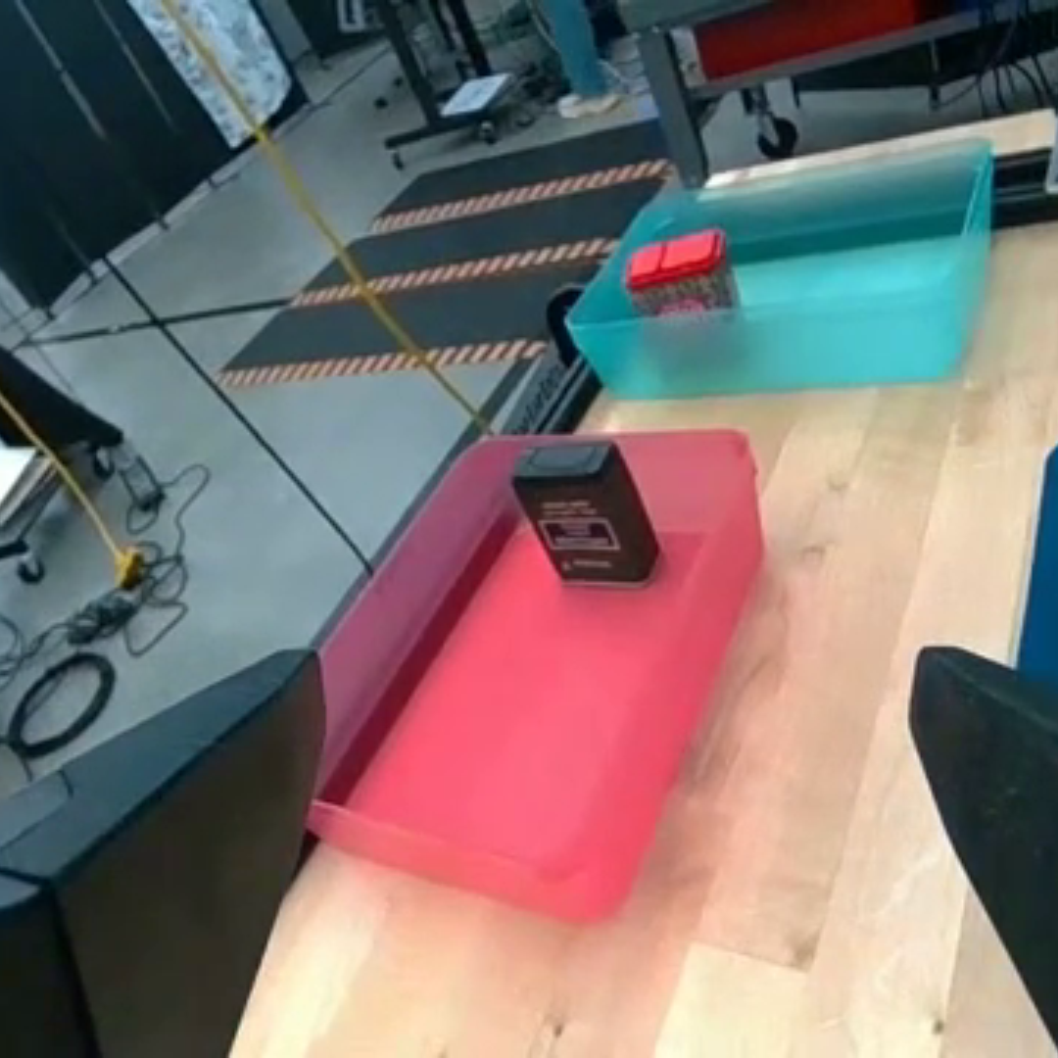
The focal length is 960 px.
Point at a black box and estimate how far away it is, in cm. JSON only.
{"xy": [577, 489], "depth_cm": 50.0}
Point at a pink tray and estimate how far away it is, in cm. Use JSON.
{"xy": [518, 686], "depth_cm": 51.3}
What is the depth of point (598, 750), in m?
0.460
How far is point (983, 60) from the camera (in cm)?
228.5
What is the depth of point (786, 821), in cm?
39.6
